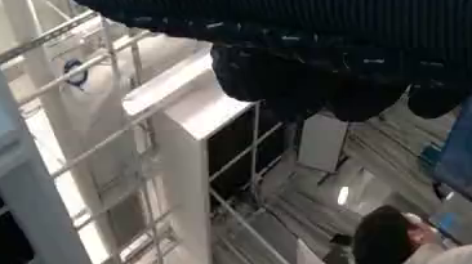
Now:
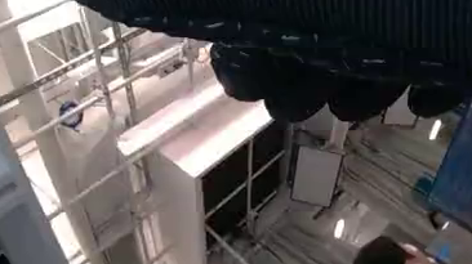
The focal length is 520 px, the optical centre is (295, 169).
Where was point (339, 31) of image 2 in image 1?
on the gripper
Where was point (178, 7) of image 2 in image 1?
on the gripper
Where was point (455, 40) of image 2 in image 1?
on the gripper
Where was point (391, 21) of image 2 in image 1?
on the gripper
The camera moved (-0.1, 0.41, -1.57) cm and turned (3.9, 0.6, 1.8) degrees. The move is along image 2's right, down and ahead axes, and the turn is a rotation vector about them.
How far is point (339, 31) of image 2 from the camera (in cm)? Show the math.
Match in image 1: it moves with the camera, so can't triangulate
Depth ~ 6.7 cm
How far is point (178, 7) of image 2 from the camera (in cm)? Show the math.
Match in image 1: it moves with the camera, so can't triangulate
Depth ~ 7.5 cm
